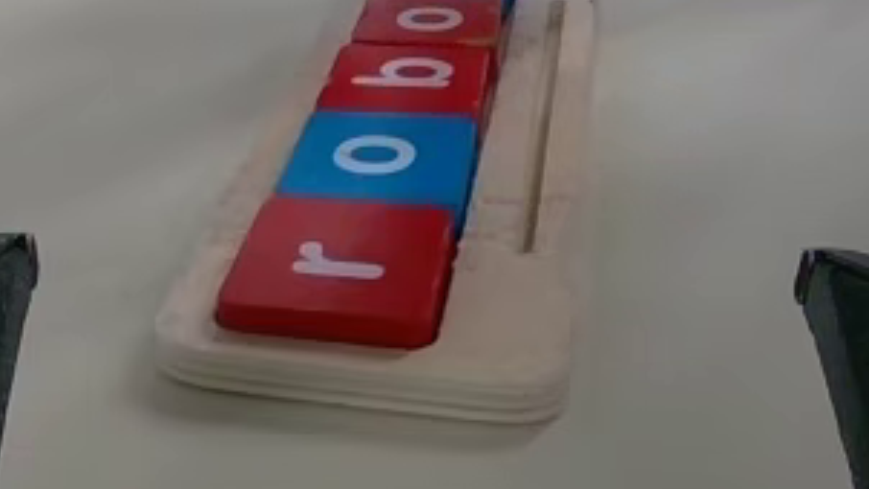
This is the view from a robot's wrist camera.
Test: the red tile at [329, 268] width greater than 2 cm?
yes
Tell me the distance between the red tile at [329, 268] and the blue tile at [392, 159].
about 3.2 cm
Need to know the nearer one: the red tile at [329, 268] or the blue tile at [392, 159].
the red tile
